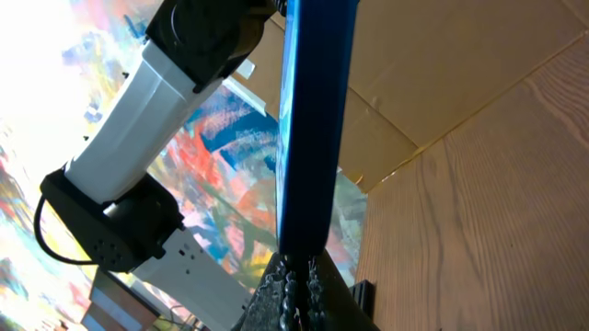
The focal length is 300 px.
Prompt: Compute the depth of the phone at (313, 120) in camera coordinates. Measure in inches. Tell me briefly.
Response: Approximately 2.1 inches.

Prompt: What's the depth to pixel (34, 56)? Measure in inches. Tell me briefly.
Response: It's about 41.5 inches away.

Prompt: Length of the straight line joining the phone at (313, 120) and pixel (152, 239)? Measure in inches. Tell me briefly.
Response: approx 13.3 inches

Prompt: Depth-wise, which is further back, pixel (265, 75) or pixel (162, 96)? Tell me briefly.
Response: Pixel (265, 75).

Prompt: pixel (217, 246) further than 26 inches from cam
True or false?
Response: true

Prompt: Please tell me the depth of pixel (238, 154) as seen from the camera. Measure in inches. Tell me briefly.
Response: It's 39.4 inches away.

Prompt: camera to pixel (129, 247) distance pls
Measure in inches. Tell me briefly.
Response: Around 12.4 inches.

